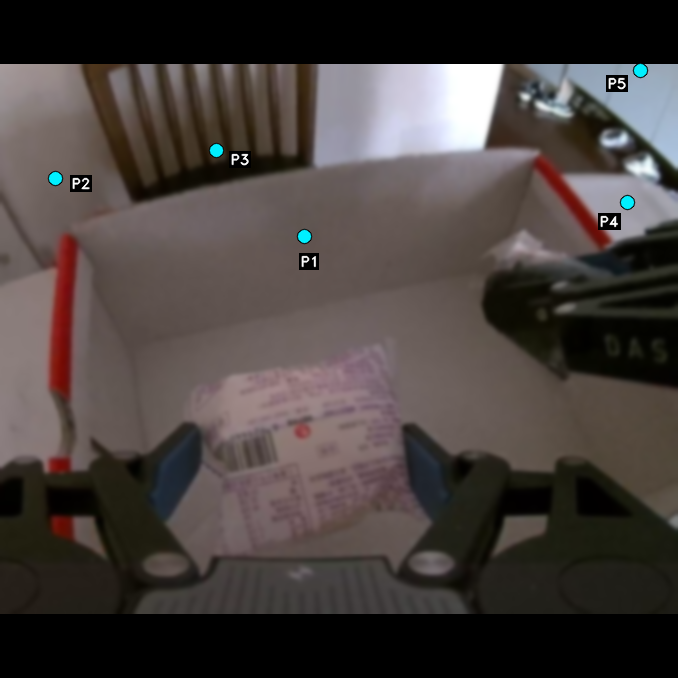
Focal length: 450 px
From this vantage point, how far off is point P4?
39.9cm
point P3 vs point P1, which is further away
point P3
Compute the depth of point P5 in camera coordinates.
141.1cm
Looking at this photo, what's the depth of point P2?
83.6cm
